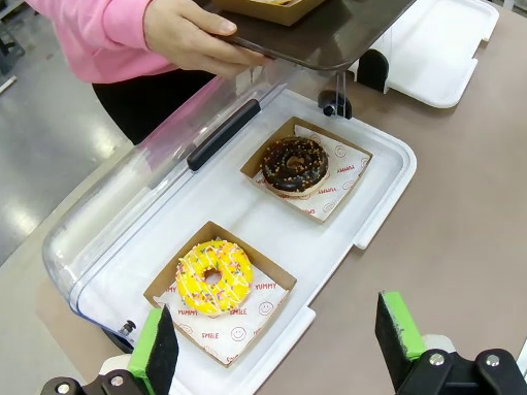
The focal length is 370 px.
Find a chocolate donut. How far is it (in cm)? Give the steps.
Position in the image: (296, 162)
Opposite edges: (261, 166), (327, 166)
Size in pixels = 327 − 261 = 66 px
True size ≈ 9.2 cm
Distance = focal length × true size ÷ size in pixels = 370 × 9.2 ÷ 66 = 51.6 cm
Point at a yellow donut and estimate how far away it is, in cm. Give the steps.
Position in the image: (213, 299)
Opposite edges: (178, 285), (251, 270)
Size in pixels = √((251 − 178)² + (285 − 270)²) = 75 px
True size ≈ 9.0 cm
Distance = focal length × true size ÷ size in pixels = 370 × 9.0 ÷ 75 = 44.4 cm
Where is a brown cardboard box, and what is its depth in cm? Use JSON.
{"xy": [282, 13], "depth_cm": 38.7}
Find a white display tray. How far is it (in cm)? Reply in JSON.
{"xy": [218, 194], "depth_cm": 52.8}
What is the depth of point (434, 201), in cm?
49.6
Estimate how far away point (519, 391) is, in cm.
7.3
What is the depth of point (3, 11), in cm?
268.7
